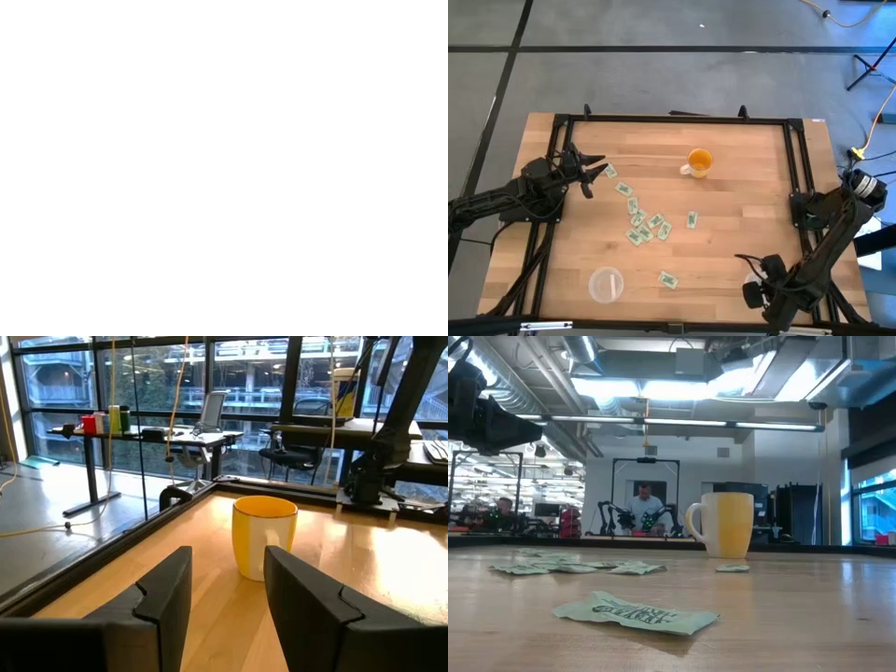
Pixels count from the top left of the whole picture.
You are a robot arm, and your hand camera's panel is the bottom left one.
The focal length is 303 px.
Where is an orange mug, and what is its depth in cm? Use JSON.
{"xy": [264, 536], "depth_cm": 37.9}
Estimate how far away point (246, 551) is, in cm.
40.5
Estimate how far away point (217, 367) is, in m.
3.095
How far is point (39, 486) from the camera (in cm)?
367.9
